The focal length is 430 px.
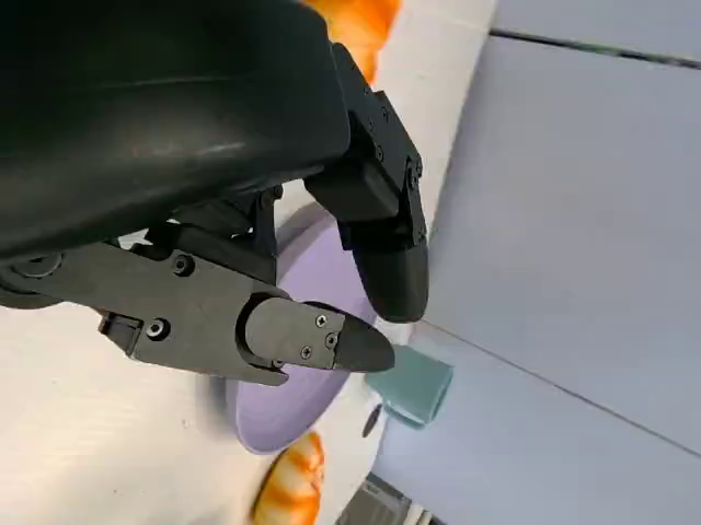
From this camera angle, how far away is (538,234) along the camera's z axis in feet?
1.743

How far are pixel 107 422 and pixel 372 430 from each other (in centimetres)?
55.4

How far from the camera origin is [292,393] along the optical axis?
36.8 cm

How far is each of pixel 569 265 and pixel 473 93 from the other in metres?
0.240

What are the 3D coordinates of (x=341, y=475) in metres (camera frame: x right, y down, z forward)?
(-0.022, 0.312, 0.631)

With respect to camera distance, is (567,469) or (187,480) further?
(567,469)

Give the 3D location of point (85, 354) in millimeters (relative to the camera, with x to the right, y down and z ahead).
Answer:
(-114, 38, 180)

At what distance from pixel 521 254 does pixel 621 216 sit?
0.391 ft

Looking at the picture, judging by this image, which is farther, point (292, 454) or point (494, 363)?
point (494, 363)

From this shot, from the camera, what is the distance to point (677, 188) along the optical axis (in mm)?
442

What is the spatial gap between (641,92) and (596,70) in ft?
0.163

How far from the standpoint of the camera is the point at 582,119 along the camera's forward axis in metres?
0.470

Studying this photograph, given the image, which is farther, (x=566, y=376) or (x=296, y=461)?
(x=566, y=376)

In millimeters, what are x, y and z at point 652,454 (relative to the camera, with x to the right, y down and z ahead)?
(367, 238, 529)

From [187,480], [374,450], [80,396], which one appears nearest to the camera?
[80,396]

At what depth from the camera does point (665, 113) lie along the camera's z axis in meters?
0.428

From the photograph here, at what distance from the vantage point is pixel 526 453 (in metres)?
0.626

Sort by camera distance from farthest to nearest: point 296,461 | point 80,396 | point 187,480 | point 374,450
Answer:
point 374,450 → point 296,461 → point 187,480 → point 80,396

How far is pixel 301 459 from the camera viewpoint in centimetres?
40.5

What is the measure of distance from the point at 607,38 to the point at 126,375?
1.701 feet

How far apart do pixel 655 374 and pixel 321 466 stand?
0.401 metres

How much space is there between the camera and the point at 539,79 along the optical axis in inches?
18.93

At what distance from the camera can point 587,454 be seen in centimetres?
57.6
